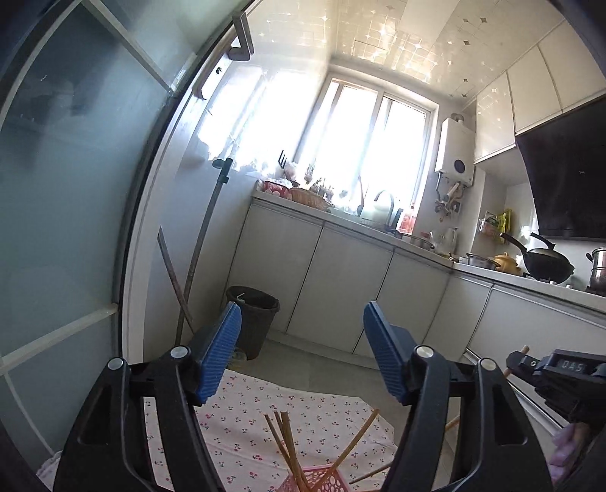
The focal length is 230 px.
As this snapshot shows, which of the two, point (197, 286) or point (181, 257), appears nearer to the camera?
point (181, 257)

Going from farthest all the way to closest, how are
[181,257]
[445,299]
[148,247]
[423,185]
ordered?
[423,185]
[445,299]
[181,257]
[148,247]

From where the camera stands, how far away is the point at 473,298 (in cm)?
89.5

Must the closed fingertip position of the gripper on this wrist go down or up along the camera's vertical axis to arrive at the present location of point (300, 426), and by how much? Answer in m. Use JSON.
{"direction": "down", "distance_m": 0.355}

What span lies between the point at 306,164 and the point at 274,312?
4.279 feet

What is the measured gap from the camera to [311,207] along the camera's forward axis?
1185 millimetres

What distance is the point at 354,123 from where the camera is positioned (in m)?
1.832

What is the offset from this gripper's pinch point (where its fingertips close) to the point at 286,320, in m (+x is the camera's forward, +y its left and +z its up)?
(1.108, 0.092, -0.367)

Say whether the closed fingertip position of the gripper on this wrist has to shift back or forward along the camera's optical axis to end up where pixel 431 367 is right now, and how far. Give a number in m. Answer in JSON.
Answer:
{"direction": "back", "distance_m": 0.068}

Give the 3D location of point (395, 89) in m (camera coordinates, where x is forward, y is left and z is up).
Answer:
(1.710, -0.874, 1.491)

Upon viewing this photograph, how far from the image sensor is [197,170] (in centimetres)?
61.0

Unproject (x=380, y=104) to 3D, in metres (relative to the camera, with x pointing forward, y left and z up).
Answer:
(1.793, -0.715, 1.325)

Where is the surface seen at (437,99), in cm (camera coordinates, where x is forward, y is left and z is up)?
(161.0, -127.5, 139.9)

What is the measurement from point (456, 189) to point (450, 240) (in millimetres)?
435

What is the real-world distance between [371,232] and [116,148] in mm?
1140

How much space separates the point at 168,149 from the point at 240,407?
52.1 cm

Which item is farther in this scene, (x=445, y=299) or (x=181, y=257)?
(x=445, y=299)

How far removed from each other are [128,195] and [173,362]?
0.327 m

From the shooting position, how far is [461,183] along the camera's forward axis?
1.564 m

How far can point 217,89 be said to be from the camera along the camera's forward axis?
0.513m

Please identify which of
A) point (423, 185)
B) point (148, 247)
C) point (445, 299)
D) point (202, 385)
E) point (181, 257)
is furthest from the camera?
point (423, 185)

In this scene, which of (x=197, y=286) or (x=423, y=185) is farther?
(x=423, y=185)

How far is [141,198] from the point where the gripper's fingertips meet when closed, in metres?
0.313

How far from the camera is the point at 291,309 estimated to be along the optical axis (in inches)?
48.44

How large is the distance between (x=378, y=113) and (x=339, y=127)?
0.407 metres

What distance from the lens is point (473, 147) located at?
4.797 feet

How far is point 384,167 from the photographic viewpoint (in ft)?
5.943
